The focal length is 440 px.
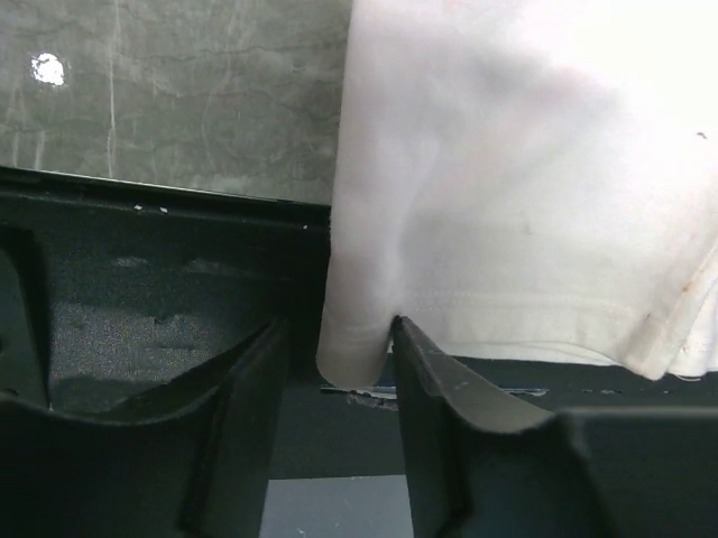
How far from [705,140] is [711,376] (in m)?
0.126

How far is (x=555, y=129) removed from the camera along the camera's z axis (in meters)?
0.129

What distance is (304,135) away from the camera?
0.395 feet

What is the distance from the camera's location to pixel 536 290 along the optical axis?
156mm

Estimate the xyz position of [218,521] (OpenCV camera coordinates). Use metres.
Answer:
(-0.024, 0.044, 0.077)

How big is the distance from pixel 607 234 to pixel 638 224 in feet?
0.039

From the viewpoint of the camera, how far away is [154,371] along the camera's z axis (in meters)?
0.151

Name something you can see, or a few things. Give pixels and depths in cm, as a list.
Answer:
- shirt [506, 168]: 13.3 cm
- black rail [136, 290]: 13.5 cm

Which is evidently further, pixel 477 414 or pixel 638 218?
pixel 638 218

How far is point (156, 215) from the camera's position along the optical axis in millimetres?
124

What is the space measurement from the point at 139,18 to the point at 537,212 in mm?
124

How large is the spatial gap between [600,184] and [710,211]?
47mm

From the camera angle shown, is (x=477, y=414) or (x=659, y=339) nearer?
(x=477, y=414)

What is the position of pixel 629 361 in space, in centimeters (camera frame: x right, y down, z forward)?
(10.9, 3.6, 17.4)

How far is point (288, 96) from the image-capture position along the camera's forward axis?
11.5 centimetres

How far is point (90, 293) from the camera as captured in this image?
13.2 cm

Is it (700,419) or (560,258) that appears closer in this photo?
(700,419)

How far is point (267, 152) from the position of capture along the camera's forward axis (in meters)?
0.121
